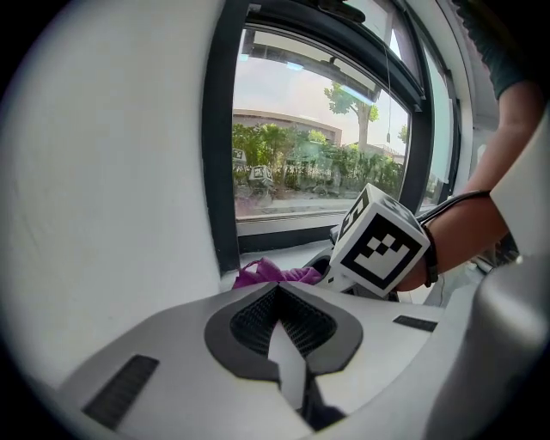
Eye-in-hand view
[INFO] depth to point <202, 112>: 13.2 centimetres
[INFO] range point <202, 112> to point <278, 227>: 28.3 centimetres
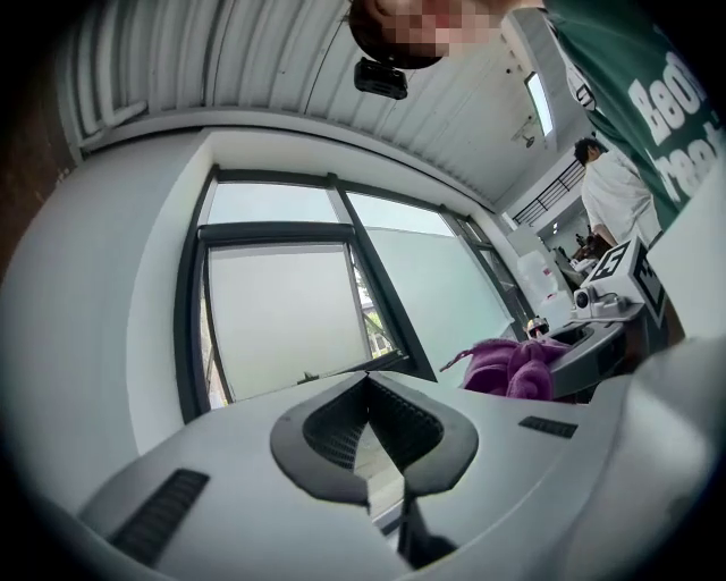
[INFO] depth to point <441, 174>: 180.9 centimetres
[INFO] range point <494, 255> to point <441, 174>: 157.1 centimetres
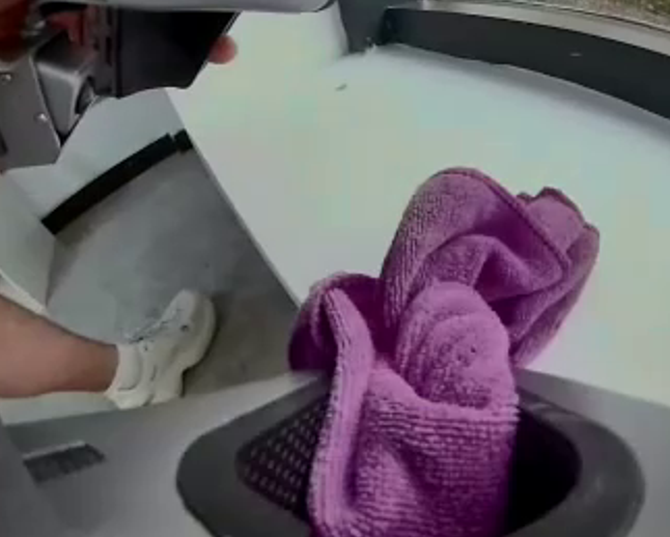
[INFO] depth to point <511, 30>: 21.1 centimetres
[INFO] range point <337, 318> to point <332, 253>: 8.3 centimetres
